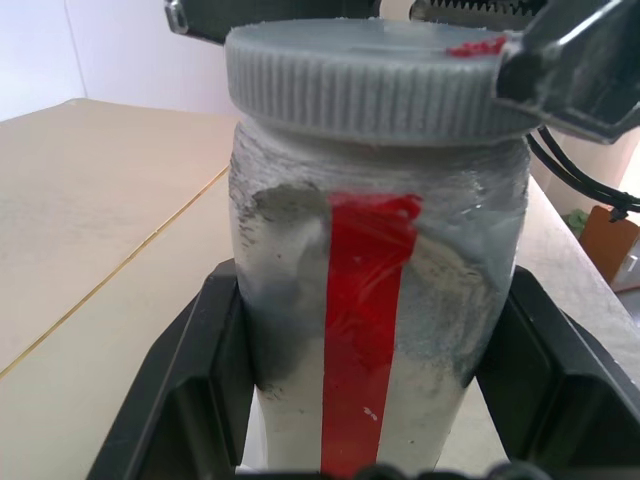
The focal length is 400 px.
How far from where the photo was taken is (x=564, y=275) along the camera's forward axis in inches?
11.26

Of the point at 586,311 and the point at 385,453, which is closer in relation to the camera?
the point at 385,453

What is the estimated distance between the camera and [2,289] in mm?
251

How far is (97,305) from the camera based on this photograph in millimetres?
248

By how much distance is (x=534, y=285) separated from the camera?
7.2cm

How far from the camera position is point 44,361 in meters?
0.210

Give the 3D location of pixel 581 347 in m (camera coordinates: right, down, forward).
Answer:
(0.041, 0.017, 0.061)

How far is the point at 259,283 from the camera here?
2.56 inches

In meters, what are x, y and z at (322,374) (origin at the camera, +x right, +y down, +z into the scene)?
(0.000, 0.023, 0.069)

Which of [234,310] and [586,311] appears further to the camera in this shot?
[586,311]

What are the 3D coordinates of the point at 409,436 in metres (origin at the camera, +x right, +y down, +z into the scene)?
(0.018, 0.039, 0.078)

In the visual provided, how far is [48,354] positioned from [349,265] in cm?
22.8

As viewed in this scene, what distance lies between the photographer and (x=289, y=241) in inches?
2.32

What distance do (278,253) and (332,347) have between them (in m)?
0.018

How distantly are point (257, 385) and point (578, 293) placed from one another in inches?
10.49

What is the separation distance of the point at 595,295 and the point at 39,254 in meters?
0.393

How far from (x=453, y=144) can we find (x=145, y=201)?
0.354 meters

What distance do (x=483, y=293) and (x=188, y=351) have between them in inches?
1.84

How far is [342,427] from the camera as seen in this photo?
0.249ft

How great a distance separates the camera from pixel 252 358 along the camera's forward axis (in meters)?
0.078

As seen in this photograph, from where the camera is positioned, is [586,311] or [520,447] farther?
[586,311]
